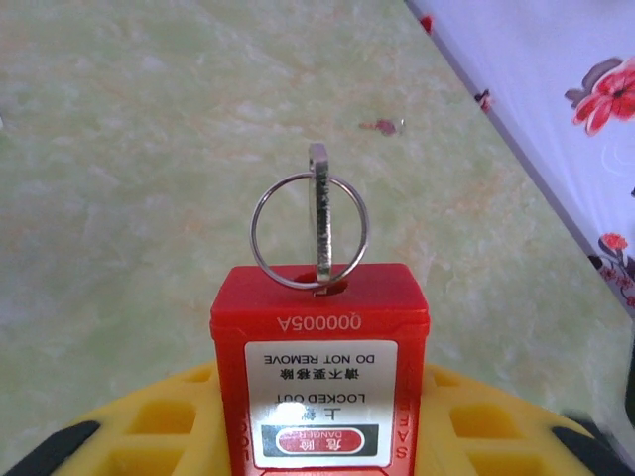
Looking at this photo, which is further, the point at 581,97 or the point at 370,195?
the point at 581,97

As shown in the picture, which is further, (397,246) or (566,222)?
(566,222)

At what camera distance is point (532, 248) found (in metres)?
0.502

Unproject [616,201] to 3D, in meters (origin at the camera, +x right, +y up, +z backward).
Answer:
(0.423, 0.051, -0.545)

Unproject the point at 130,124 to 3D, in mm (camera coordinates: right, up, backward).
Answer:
(-158, 96, -327)

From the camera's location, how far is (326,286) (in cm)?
7.1

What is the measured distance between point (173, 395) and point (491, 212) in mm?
497

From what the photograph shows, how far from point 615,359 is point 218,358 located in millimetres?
577

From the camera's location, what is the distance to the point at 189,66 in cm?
38.3

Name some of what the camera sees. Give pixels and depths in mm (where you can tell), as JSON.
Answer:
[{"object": "wire ring", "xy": [252, 230]}, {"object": "metal key", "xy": [318, 213], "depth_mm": 69}, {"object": "red padlock", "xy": [318, 337], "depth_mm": 67}]

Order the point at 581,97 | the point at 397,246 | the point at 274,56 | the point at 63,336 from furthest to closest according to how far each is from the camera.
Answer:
1. the point at 581,97
2. the point at 274,56
3. the point at 397,246
4. the point at 63,336

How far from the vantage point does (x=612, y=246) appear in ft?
1.853

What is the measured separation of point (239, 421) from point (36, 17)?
0.413 meters

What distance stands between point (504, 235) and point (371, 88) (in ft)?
0.827

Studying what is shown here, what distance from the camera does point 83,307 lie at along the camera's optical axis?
254 mm

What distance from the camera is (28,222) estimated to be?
26.1cm

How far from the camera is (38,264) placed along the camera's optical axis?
0.253 m

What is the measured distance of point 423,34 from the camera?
632 millimetres
